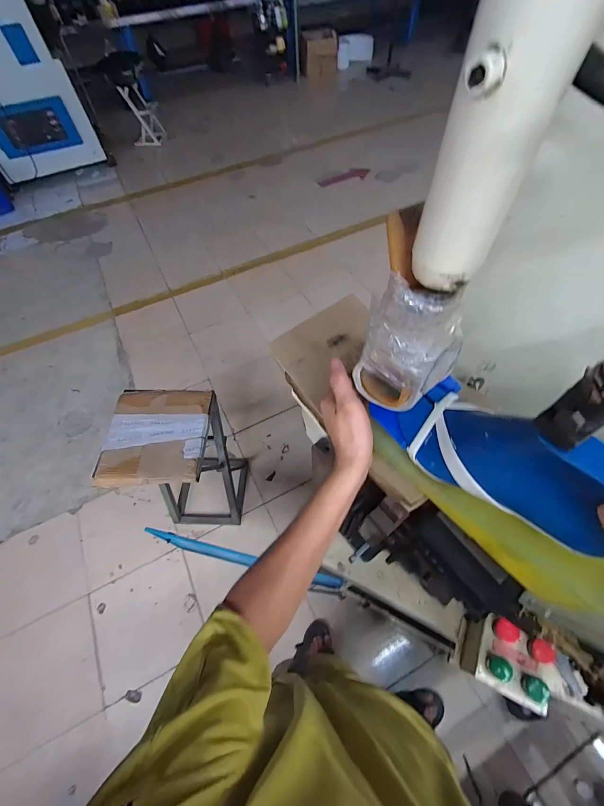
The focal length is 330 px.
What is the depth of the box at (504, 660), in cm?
63.3
